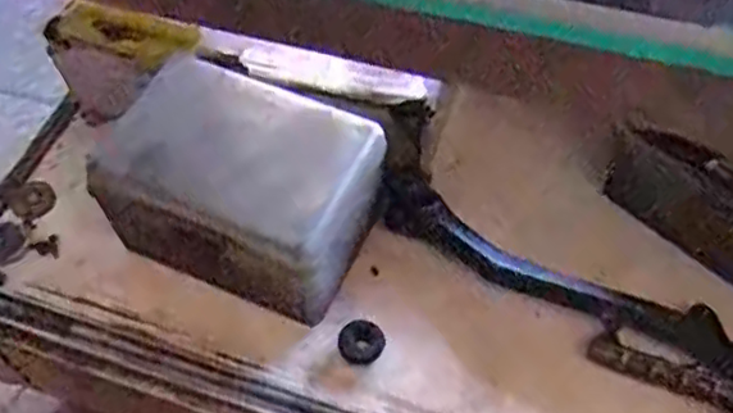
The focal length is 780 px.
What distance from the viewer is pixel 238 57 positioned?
385mm

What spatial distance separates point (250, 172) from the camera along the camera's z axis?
34.5cm

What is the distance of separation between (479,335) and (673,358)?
0.085 metres

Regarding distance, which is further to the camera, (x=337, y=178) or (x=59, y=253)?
(x=59, y=253)

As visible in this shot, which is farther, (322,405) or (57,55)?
(57,55)

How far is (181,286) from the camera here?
391 mm

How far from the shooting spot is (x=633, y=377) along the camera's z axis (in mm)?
345

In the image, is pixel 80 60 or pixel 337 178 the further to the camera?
pixel 80 60

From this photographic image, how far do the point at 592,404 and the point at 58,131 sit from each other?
31.7cm

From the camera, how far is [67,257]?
0.398 m

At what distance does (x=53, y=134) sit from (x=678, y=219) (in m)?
0.335

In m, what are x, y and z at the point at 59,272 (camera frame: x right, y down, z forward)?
(-0.155, 0.033, 0.395)

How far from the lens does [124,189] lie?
350mm

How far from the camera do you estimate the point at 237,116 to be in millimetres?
352

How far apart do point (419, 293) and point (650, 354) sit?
4.22 inches

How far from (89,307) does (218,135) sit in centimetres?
11.1

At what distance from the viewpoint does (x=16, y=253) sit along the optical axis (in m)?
0.401

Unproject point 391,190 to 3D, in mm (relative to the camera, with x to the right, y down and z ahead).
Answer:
(13, -8, 393)

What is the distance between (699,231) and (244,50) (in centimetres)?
23.5

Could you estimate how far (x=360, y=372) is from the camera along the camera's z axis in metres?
0.355

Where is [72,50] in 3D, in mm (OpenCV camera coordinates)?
(-153, -81, 406)
